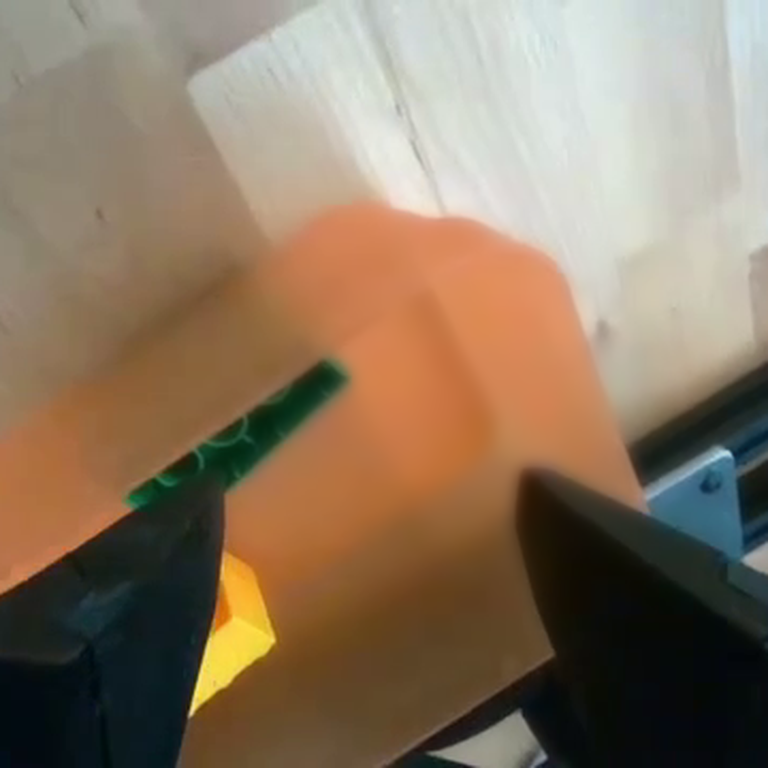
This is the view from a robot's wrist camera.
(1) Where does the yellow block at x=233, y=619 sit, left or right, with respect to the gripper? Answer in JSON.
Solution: {"answer": "left"}
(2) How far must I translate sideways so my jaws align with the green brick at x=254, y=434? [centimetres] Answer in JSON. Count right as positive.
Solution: {"right_cm": -2.6}
